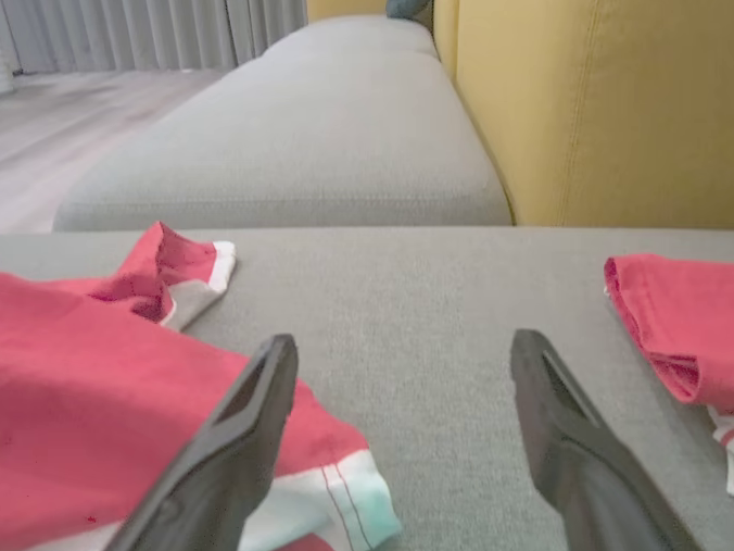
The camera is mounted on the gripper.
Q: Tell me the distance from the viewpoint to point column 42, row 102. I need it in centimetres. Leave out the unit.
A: 296.5
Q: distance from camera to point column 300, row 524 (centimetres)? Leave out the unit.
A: 17.3
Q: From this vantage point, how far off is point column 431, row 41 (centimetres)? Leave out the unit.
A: 193.4
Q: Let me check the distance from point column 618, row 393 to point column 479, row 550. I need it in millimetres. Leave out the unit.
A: 110
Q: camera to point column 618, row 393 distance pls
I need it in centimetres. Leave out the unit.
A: 24.6
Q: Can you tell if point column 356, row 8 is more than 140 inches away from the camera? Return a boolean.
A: False
